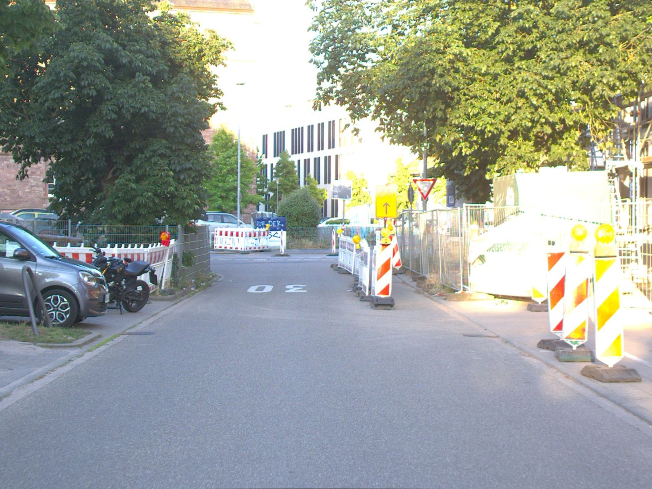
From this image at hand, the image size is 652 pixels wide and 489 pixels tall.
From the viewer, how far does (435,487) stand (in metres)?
8.34

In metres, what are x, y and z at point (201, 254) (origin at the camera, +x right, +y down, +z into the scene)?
(-2.94, 0.23, 33.00)

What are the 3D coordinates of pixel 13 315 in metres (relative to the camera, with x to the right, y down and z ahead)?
(-4.59, 1.04, 20.45)

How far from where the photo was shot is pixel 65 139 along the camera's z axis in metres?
32.5

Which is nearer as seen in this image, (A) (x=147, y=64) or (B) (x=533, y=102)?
(B) (x=533, y=102)

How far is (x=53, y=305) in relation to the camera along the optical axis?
20263mm

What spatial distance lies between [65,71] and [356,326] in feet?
42.2

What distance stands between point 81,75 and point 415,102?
7.43m

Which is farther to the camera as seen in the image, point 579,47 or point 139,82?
point 139,82

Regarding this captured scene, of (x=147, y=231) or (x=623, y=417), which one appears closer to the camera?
(x=623, y=417)

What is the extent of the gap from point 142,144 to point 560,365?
19.2 metres

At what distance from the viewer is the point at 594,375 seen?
1463 centimetres

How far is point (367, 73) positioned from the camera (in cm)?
3302

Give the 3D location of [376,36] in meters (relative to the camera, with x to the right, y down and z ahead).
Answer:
(1.17, -4.77, 32.20)

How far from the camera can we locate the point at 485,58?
32.1 metres

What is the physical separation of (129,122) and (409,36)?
700 cm

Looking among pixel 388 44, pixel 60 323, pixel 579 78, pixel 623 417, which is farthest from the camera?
pixel 388 44

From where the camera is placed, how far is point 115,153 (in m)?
33.4

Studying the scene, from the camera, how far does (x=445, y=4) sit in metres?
31.5

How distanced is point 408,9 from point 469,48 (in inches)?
155

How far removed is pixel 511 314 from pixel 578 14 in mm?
8068

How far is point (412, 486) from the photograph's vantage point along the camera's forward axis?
27.8 feet

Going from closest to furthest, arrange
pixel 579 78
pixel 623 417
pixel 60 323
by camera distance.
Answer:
pixel 623 417 → pixel 60 323 → pixel 579 78
